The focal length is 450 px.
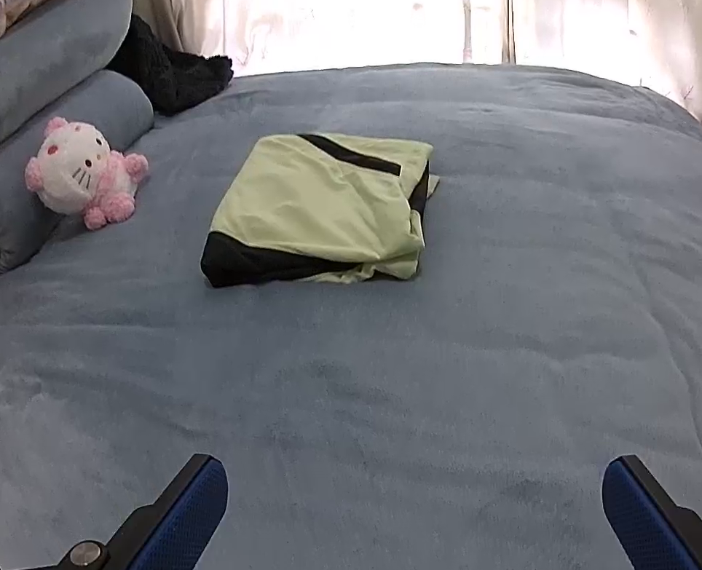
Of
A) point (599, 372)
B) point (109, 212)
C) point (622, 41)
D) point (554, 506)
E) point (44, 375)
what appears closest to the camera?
point (554, 506)

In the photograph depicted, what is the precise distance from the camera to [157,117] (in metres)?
1.002

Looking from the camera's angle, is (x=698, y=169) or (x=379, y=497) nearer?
(x=379, y=497)

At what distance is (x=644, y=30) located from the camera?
3.155ft

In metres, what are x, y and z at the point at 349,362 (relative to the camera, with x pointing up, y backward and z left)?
(-0.067, -0.386, 0.002)

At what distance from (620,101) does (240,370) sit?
3.395 ft

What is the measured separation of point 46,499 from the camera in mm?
296

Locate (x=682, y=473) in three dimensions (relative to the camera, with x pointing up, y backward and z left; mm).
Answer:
(-143, -256, -256)

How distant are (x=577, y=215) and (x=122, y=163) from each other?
2.276 ft

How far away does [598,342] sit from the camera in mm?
370

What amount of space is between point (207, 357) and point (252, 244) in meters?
0.139

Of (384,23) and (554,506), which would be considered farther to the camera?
(384,23)

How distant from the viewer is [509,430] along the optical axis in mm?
317

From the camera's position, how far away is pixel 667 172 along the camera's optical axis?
0.618 meters

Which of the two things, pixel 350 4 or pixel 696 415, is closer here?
pixel 696 415

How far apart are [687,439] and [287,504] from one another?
0.327m

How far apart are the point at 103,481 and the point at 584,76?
1.333 metres

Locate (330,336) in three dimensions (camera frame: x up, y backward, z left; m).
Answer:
(-0.047, -0.413, 0.019)

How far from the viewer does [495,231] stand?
51.1 centimetres

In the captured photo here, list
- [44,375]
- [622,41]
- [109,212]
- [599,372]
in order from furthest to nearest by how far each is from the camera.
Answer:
[622,41] > [109,212] > [44,375] > [599,372]

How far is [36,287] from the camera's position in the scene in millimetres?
537

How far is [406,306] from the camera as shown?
433 mm

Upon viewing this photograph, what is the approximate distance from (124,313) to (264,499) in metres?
0.290
